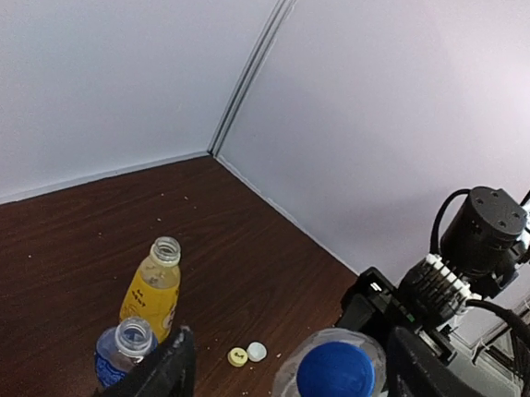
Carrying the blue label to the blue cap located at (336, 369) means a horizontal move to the right in the frame.
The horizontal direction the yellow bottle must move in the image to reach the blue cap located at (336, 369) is right.
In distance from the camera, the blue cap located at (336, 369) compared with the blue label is closer.
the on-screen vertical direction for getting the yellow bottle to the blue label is down
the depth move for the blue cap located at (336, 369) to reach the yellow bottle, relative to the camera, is farther
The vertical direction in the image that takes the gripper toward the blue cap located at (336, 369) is down.
